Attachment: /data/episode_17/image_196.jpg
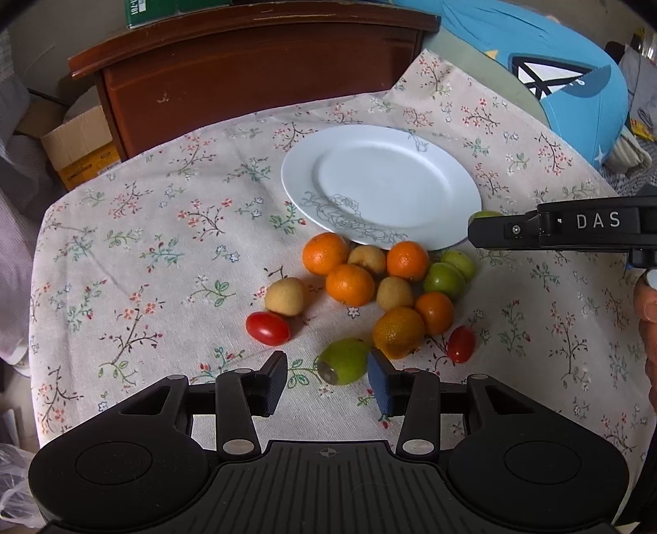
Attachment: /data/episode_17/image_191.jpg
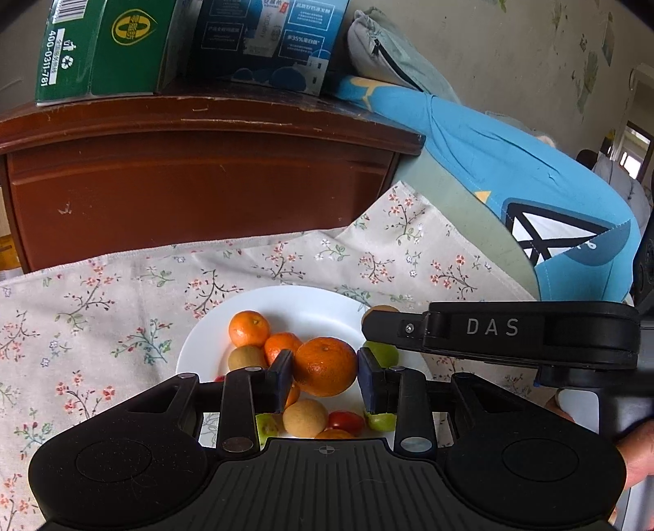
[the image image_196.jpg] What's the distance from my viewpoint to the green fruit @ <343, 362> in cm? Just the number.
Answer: 17.9
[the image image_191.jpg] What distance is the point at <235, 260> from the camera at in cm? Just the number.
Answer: 31.8
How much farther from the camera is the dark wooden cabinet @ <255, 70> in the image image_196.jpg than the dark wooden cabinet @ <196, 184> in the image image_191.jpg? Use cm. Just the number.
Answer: 4.2
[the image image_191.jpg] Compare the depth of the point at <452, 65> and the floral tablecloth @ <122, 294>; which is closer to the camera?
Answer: floral tablecloth @ <122, 294>
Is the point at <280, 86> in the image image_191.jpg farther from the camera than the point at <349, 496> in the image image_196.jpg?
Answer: Yes
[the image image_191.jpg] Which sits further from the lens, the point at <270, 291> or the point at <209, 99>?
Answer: point at <270, 291>
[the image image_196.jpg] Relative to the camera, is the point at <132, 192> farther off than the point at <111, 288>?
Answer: Yes
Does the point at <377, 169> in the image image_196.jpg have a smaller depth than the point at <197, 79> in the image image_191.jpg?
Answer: Yes
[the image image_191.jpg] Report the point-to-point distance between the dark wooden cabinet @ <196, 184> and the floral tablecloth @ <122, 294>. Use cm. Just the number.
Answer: 12.6
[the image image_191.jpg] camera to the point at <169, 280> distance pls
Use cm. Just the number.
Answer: 26.0
